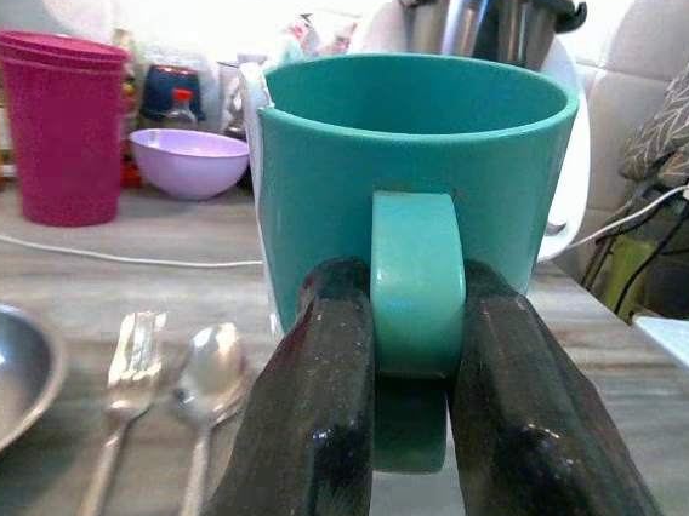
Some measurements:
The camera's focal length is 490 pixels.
In this image, the depth of the point at (483, 314) is roughly 7.0 centimeters.
The distance between the lens and the point at (53, 285) is 36.3 centimeters.
Given the point at (490, 274) and the point at (683, 187), the farther one from the lens is the point at (683, 187).
